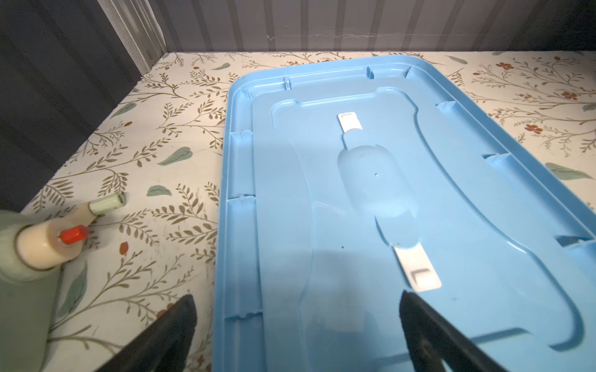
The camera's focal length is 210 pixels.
please estimate depth for the point at (277, 168)
A. 18 centimetres
B. 6 centimetres
C. 31 centimetres
D. 11 centimetres
Answer:
A
what's the real distance the point at (473, 303) to the point at (277, 168)
A. 16 centimetres
B. 34 centimetres
Answer:
A
So is the point at (199, 295) further from the camera than 30 centimetres, would you say?
A. Yes
B. No
Answer:
B
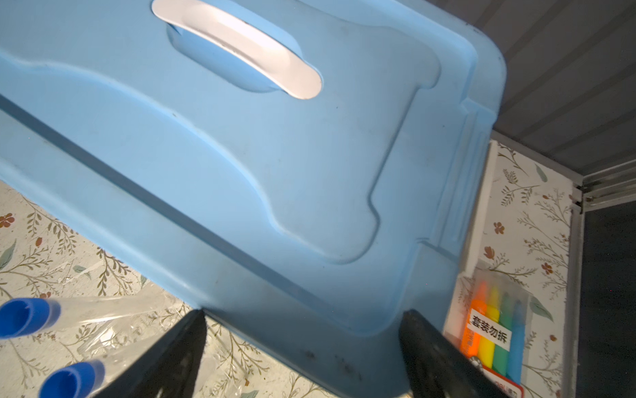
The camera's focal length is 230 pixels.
please estimate depth for the point at (329, 134)
A. 12 centimetres
B. 26 centimetres
C. 56 centimetres
Answer:
A
what's the real distance the point at (329, 134) to the point at (296, 90)
A. 5 centimetres
B. 3 centimetres
Answer:
B
So is the point at (143, 173) further from the camera than 5.6 centimetres, would you say?
A. No
B. Yes
Answer:
B
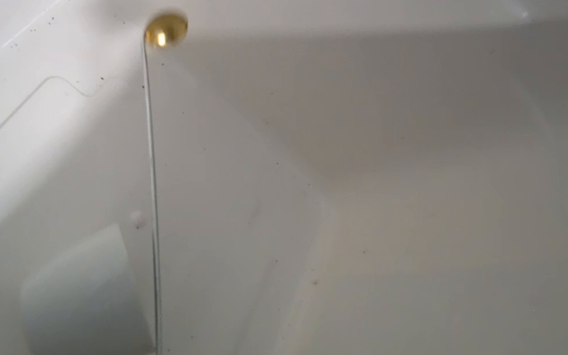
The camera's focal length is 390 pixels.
please estimate depth for the point at (137, 15)
A. 19 centimetres
B. 28 centimetres
Answer:
A
what's the real distance the point at (127, 120) to the point at (145, 202)
A. 33 centimetres
B. 8 centimetres
C. 16 centimetres
D. 4 centimetres
Answer:
D
So is the point at (461, 118) further from the camera than 10 centimetres, would you say?
A. Yes
B. No
Answer:
A
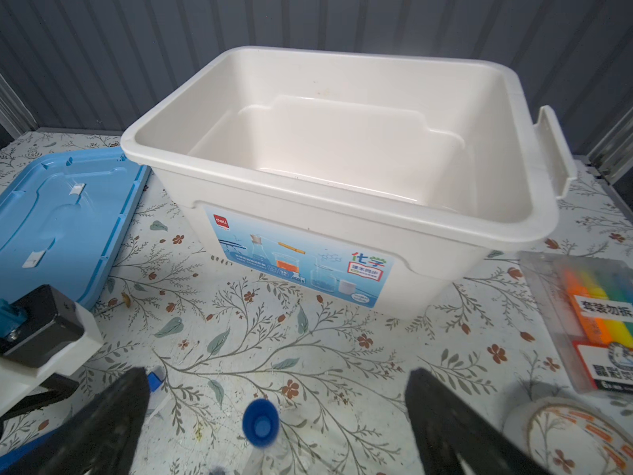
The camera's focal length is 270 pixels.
please estimate depth for the point at (75, 112)
A. 54 centimetres
B. 30 centimetres
Answer:
A
what's the real distance the point at (349, 375) to the point at (544, 219)
A. 50 centimetres
B. 31 centimetres
C. 12 centimetres
D. 20 centimetres
Answer:
D
So is the point at (349, 375) further from the camera than 20 centimetres, would you say?
A. No
B. Yes
Answer:
B
